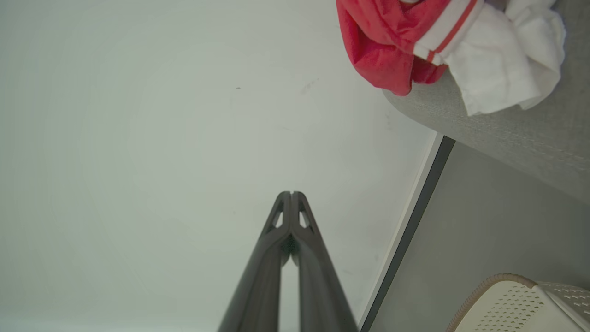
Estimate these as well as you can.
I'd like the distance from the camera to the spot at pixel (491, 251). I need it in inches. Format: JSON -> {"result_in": 21.5}
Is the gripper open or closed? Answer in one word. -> Closed
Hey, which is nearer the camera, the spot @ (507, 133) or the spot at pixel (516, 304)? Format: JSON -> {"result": "spot @ (507, 133)"}
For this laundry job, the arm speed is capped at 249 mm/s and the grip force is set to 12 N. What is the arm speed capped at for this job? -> 249 mm/s
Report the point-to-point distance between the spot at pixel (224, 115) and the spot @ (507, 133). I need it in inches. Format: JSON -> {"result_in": 20.8}
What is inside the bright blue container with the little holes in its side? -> The container with the little holes is cream or off-white, not bright blue, and its contents can't be made out.
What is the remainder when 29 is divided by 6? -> The remainder is 5
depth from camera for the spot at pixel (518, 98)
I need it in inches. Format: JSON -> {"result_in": 4.9}
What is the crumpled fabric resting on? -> It is resting on a grey, rounded surface that looks upholstered.
